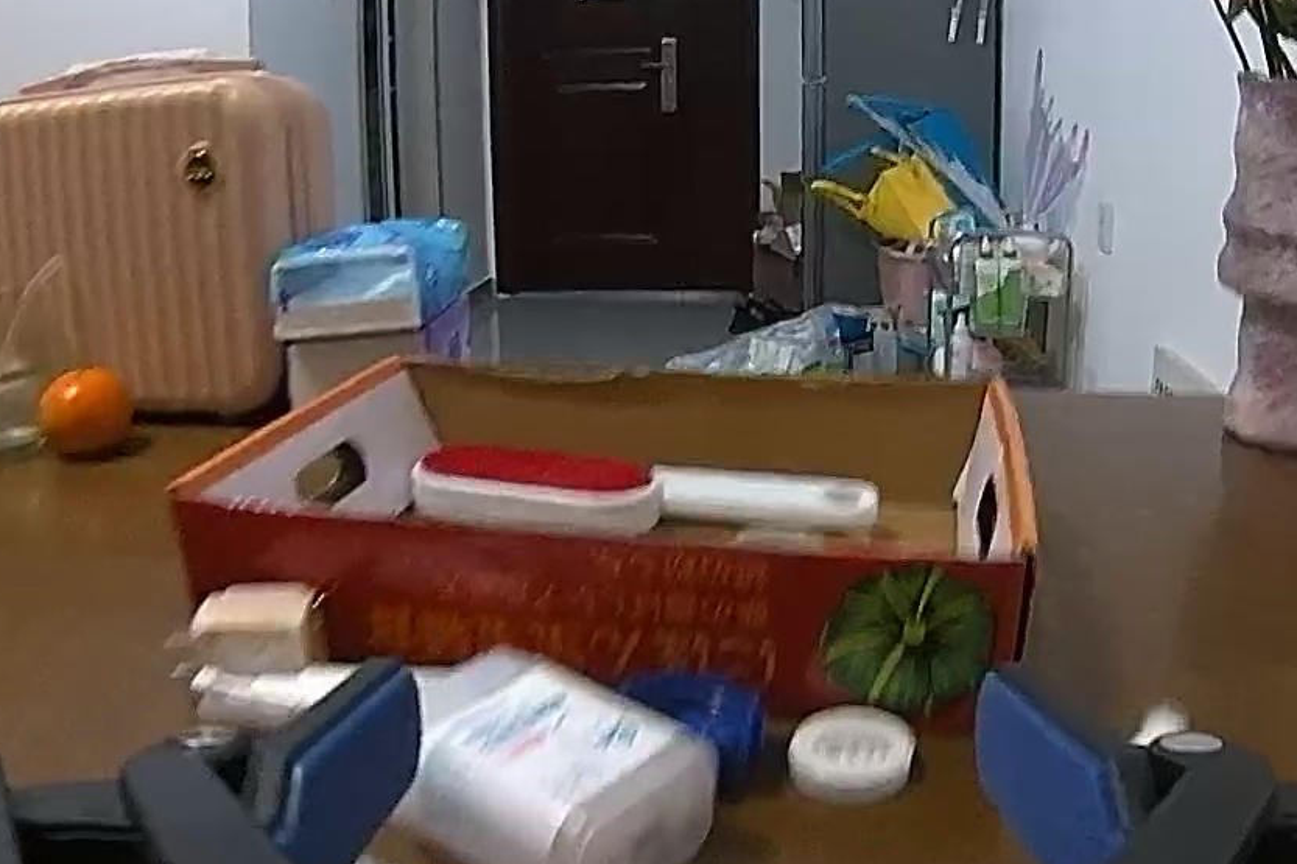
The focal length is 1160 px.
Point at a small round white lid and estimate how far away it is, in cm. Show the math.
Pixel: (841, 757)
Opposite edges: (788, 755), (914, 755)
Size in pixels = 914 − 788 = 126 px
Physical size ≈ 4.1 cm
Distance from the camera = focal length × physical size ÷ size in pixels = 1160 × 4.1 ÷ 126 = 37.7 cm
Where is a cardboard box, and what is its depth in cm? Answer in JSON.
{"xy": [911, 609], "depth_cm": 37.5}
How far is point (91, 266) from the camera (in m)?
0.71
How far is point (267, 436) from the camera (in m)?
0.49
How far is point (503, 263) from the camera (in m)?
5.13
